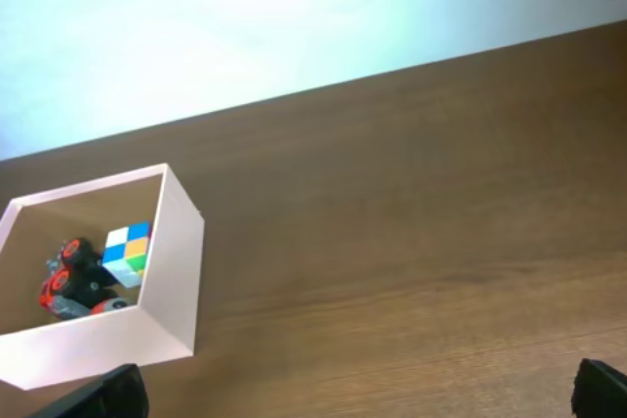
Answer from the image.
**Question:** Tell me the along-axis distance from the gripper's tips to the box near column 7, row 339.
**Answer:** 214 mm.

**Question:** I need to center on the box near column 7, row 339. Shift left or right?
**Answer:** Left.

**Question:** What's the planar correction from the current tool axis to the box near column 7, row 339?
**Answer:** 294 mm left, then 160 mm down.

